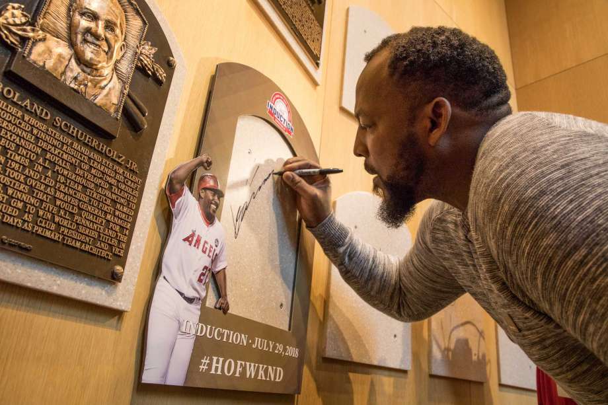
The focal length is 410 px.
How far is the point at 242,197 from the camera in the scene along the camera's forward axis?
88 cm

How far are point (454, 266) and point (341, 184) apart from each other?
458 mm

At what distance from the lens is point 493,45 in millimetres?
2602

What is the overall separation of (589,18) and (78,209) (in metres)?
3.08

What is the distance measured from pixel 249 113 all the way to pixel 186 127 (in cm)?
17

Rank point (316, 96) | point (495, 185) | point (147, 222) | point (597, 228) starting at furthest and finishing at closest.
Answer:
point (316, 96) → point (147, 222) → point (495, 185) → point (597, 228)

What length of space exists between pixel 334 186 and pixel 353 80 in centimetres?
43

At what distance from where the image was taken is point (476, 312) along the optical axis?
168 cm

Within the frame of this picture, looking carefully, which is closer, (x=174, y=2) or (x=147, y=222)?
(x=147, y=222)

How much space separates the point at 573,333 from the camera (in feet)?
1.58

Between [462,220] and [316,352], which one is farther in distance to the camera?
[316,352]

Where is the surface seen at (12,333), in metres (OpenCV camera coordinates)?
(-0.36, 0.16, 0.50)

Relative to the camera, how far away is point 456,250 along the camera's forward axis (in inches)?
35.8

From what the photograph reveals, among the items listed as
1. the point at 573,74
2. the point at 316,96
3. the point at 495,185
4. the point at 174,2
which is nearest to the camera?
the point at 495,185

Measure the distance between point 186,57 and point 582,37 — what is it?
106 inches

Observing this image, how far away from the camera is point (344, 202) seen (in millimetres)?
1220

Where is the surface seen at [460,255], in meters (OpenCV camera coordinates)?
(0.35, 0.12, 0.90)

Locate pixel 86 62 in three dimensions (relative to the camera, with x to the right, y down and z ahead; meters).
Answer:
(-0.31, -0.20, 0.58)

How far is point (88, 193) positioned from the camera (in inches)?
22.1

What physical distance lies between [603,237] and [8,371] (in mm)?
689

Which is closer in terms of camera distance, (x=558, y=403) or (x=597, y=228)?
(x=597, y=228)

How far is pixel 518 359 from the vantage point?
1805mm

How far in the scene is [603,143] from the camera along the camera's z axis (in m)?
0.49
